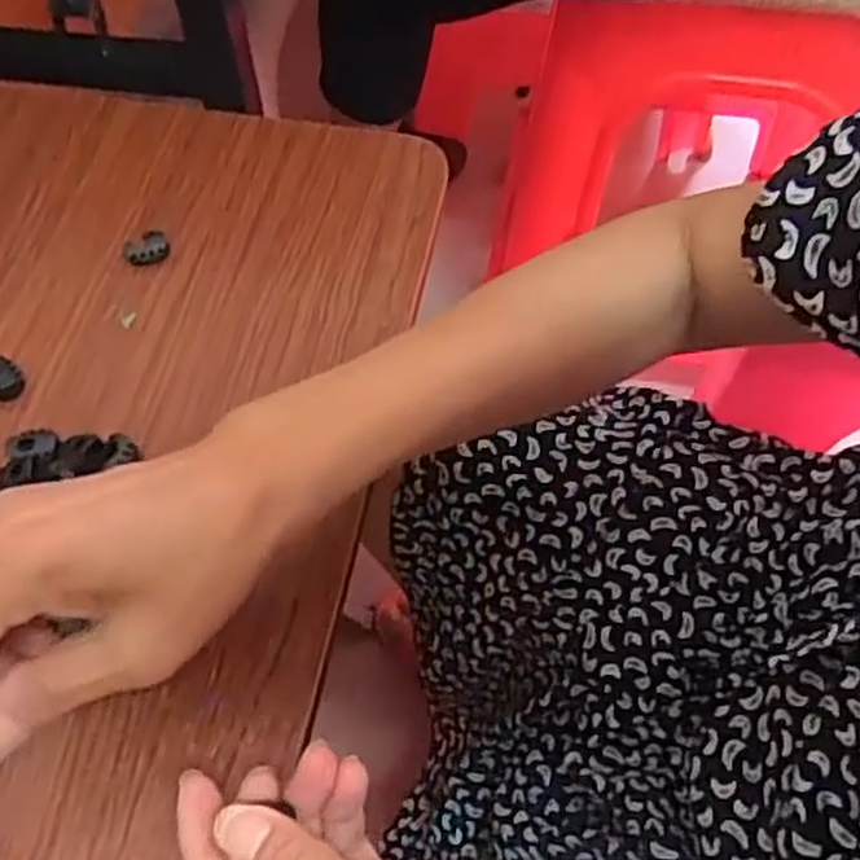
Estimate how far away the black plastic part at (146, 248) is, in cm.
47.2
